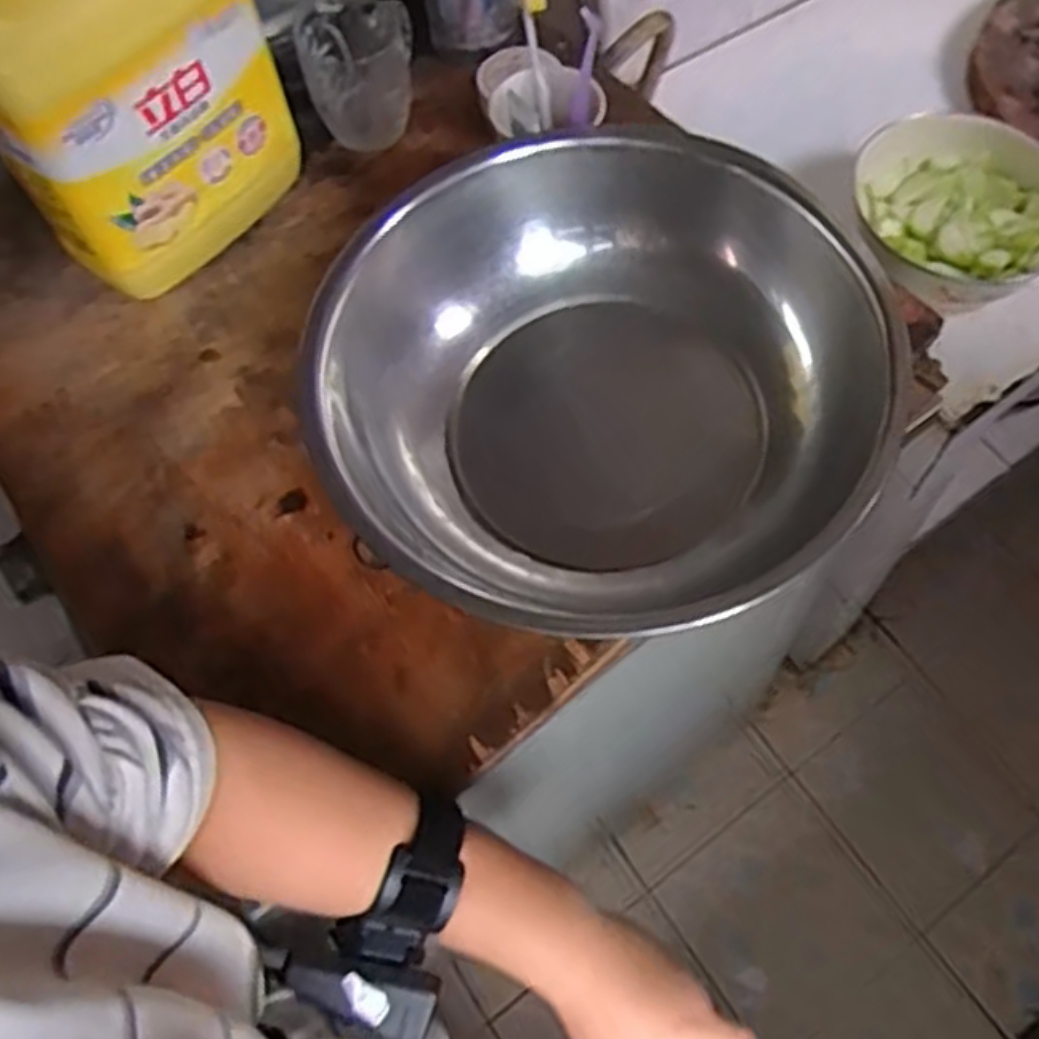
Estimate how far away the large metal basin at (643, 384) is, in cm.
59.4
